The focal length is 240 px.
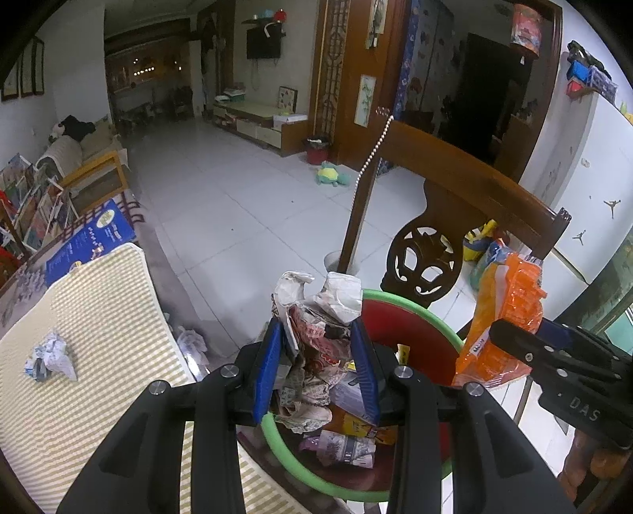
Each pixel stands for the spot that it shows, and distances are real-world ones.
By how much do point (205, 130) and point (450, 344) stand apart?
3824 millimetres

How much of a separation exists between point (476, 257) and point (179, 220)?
2.106 meters

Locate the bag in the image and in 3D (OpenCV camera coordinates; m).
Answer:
(503, 308), at (0.121, 0.027, 0.122)

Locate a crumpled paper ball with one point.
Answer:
(50, 356)

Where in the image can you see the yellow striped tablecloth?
(99, 316)

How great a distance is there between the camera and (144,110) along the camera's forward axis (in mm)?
3501

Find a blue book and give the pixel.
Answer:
[89, 241]

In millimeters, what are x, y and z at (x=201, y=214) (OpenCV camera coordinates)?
(-828, -375, 1598)

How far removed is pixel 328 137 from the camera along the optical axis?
2146 mm

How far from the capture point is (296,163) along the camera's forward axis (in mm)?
2203

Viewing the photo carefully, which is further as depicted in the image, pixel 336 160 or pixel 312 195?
pixel 336 160

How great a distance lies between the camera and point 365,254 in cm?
147.3

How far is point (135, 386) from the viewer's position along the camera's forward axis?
8.50 inches

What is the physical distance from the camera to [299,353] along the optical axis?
0.363 feet

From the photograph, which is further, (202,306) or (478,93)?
(478,93)

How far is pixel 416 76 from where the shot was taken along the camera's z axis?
1.620m

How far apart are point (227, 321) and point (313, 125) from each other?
2.066 meters

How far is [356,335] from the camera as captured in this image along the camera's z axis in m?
0.103

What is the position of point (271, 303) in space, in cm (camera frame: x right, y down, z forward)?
(-22.2, 17.9, 118.3)

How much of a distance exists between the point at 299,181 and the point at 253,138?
3.562 ft
